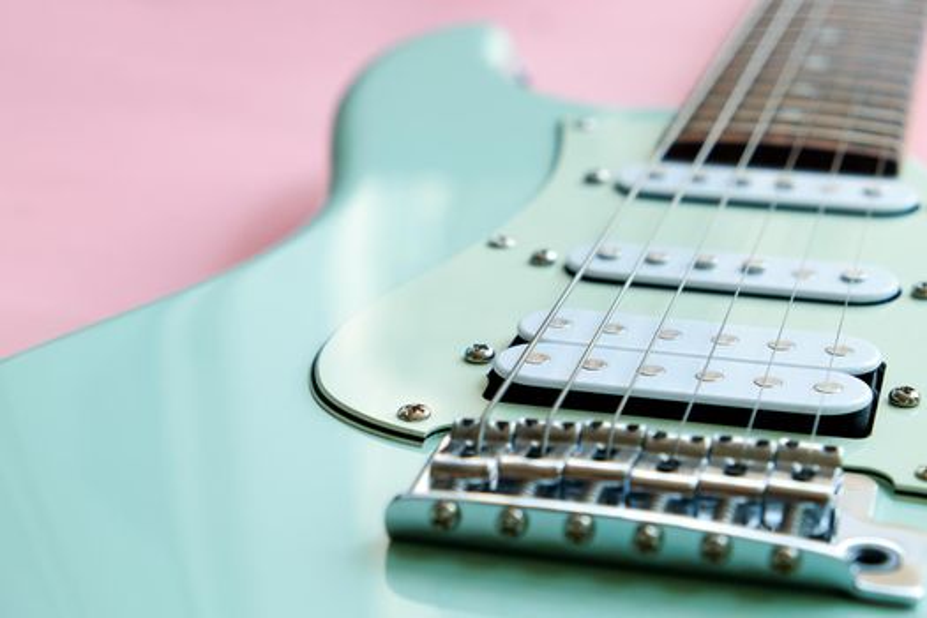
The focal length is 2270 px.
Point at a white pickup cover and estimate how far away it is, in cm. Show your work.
Position in the image: (685, 378)
Opposite edges: (498, 361), (869, 396)
Apparent size = sqrt((869 - 498)**2 + (396 - 361)**2) = 373 px
Physical size ~ 6.8 cm
Distance = focal length * physical size / apparent size = 2270 * 6.8 / 373 = 41.4 cm
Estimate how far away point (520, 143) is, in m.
0.56
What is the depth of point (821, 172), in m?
0.53
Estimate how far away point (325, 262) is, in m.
0.48
